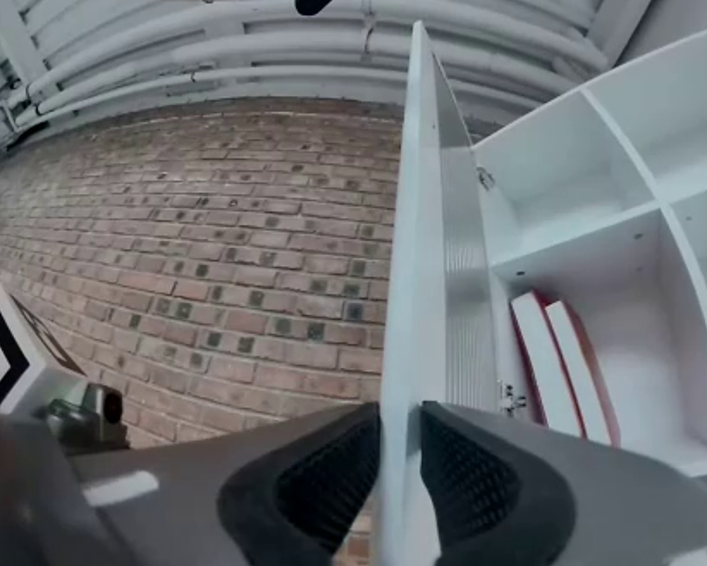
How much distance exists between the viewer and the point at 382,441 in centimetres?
10.6

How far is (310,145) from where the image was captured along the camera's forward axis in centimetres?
92.0

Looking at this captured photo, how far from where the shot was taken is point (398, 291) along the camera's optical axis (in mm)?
122

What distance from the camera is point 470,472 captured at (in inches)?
2.69

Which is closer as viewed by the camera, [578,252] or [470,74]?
[578,252]

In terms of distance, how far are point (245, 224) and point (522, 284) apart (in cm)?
75.6

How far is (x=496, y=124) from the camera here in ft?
3.23

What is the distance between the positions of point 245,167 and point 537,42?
120.5 centimetres

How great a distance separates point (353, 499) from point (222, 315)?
663mm

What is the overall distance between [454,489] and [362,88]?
1390 mm

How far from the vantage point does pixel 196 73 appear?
3.224ft

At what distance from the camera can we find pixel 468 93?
0.91m

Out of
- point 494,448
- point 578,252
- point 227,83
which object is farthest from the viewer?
point 227,83

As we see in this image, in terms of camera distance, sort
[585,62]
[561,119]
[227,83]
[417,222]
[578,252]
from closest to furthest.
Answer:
[417,222] → [578,252] → [561,119] → [585,62] → [227,83]

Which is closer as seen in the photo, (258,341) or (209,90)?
(258,341)

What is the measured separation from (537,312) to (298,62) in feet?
4.38

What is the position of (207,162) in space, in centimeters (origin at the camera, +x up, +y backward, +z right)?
(45.2, -91.2, -58.1)

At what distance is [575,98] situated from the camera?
325 millimetres

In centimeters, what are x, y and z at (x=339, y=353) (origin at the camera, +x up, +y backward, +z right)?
(-16.5, -60.6, -3.4)

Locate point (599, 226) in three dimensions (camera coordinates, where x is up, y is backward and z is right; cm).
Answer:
(7.4, -24.5, 32.2)

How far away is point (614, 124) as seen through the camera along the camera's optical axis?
0.809ft

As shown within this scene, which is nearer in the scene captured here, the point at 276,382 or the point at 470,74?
the point at 276,382

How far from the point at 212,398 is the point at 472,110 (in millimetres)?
1484
